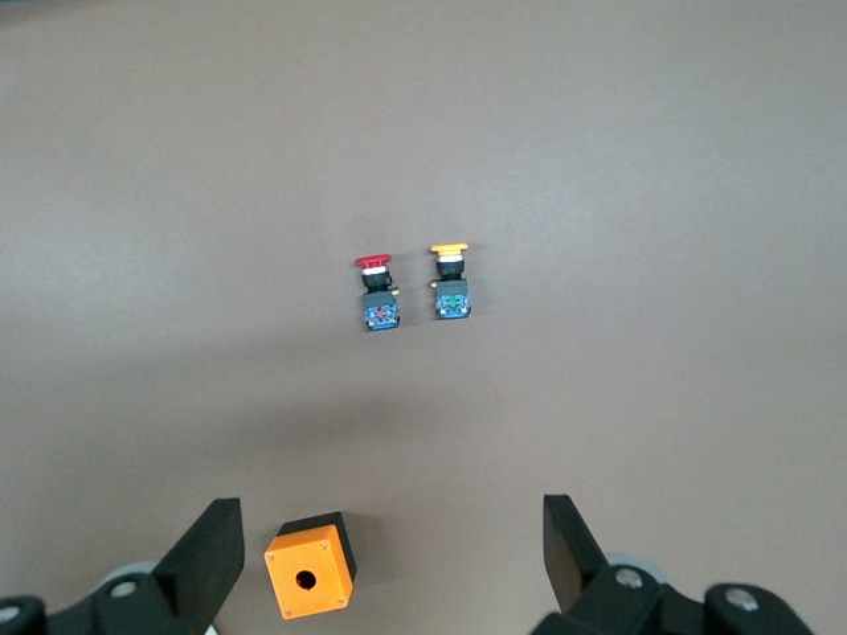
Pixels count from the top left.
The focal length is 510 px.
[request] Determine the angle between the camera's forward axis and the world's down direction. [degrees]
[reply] 7°.
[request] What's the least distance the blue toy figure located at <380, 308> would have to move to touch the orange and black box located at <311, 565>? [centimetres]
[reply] 21.6 centimetres.
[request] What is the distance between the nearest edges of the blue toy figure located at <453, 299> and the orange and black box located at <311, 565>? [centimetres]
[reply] 25.2 centimetres.
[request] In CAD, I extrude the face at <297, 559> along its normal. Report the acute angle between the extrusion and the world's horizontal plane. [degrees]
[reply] 88°.
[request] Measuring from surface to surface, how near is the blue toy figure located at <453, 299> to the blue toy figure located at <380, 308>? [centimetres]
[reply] 3.6 centimetres.
